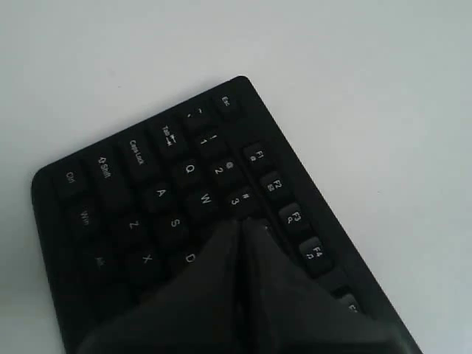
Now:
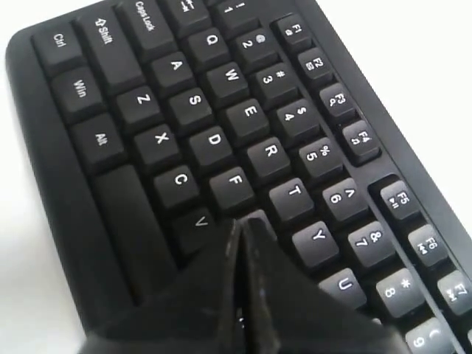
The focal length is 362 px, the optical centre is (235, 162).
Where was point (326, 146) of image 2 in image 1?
hidden
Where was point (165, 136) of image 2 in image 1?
[150, 257]
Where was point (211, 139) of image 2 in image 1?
[187, 258]
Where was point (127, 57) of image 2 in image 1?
[122, 188]
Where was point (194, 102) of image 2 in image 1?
[174, 224]
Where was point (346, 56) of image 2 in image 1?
[302, 175]
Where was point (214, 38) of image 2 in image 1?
[192, 167]
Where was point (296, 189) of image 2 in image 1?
hidden
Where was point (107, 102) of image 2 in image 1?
[105, 228]
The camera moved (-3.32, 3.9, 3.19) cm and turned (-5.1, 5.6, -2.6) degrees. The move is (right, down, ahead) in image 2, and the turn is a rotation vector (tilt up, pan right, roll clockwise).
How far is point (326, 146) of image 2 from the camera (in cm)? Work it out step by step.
Same point in image 1: hidden, so can't triangulate
Depth ~ 14.9 cm
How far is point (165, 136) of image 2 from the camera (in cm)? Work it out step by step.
Same point in image 1: (150, 257)
Lens distortion: small
With the camera's turn undone = (150, 257) rotated by (5.1, -5.6, 2.6) degrees = (110, 221)
Shift in y = 221 - 136 = 85 px
Pixels from centre = 221 - 162 = 59 px
Depth = (focal length * move down - pixels from centre * move ahead) / shift = (362 * 3.9 - 59 * 3.19) / 85 = (1411.8 - 188.21) / 85 = 1223.59 / 85 = 14.4 cm
